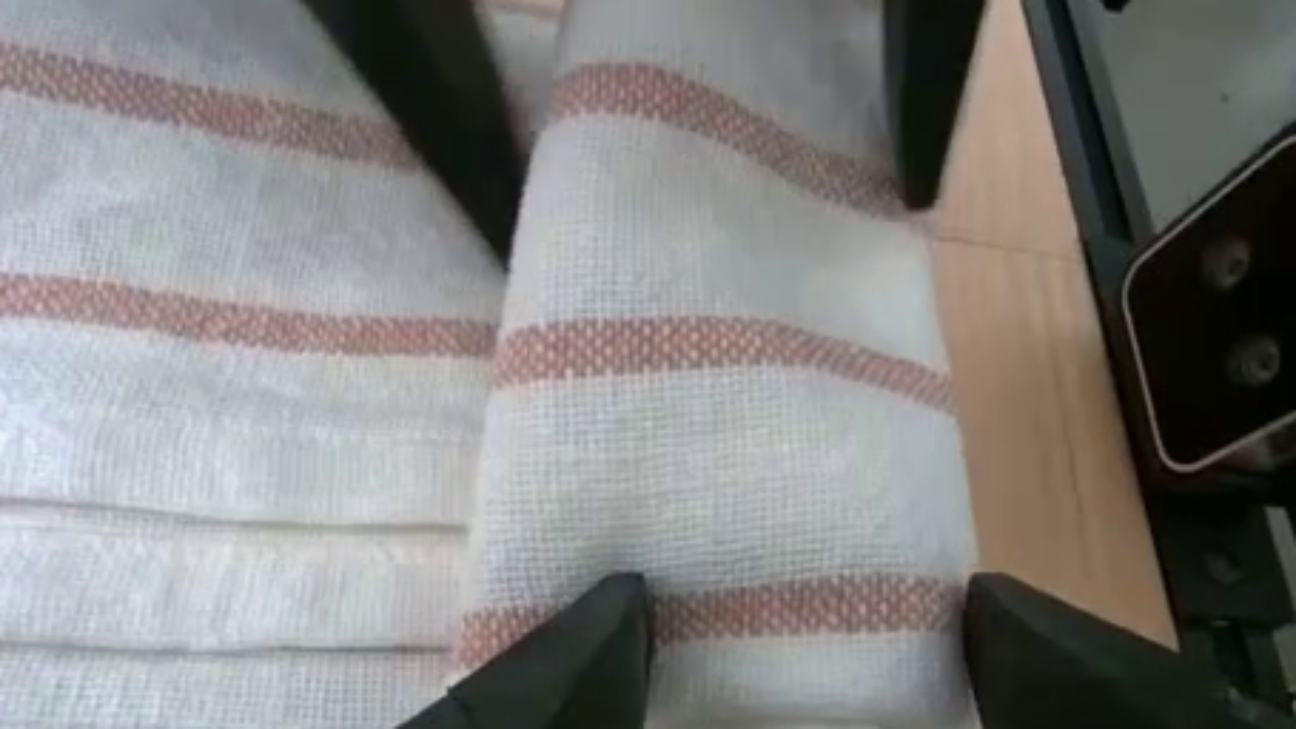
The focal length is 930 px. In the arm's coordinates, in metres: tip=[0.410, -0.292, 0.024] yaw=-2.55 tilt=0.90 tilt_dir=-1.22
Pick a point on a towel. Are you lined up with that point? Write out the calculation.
Towel: pixel (713, 377)
Spot straight below the gripper: (805, 630)
Offset right in the image ~ -0.013 m
Offset up in the image ~ 0.028 m
Image right, in the arm's axes = (cos(yaw), sin(yaw)) = (cos(-2.55), sin(-2.55)) = (-0.830, -0.558)
Image up, in the arm's axes = (-sin(yaw), cos(yaw)) = (0.558, -0.830)
Move = offset right * image right + offset up * image up = -0.013 * (-0.830, -0.558) + 0.028 * (0.558, -0.830) = (0.026, -0.016) m
Target = tip + move = (0.410, -0.292) + (0.026, -0.016) = (0.436, -0.308) m
Length of the move = sqrt(0.026**2 + (-0.016)**2) = 0.031 m
Lined up (within 0.02 m)? 0.031 >= 0.02, so no
